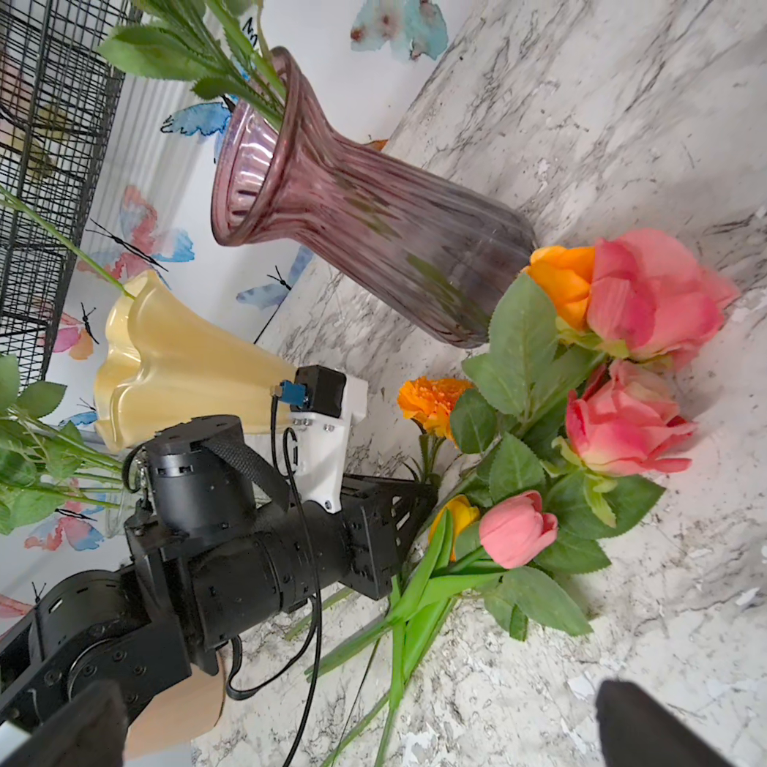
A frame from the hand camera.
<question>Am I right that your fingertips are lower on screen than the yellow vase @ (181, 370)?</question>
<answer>Yes.</answer>
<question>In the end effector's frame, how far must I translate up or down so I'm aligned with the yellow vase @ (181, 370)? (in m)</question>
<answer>Go 0.043m down.</answer>
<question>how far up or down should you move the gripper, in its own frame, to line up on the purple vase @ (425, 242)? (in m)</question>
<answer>It's 0.050m up.</answer>
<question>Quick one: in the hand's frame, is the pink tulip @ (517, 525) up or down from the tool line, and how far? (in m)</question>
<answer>Shift 0.083m down.</answer>
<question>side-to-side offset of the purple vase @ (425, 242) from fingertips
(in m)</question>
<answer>That's 0.046m right.</answer>
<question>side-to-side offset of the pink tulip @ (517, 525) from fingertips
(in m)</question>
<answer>That's 0.096m right.</answer>
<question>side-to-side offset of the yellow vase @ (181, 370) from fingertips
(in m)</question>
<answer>That's 0.136m left.</answer>
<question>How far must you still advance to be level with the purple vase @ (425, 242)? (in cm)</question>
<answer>About 27.1cm along the axis.</answer>
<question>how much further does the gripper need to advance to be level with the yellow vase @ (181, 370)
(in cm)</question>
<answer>Close to 30.6cm.</answer>
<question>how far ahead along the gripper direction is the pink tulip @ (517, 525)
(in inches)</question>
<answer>That'd be 6.7in.</answer>
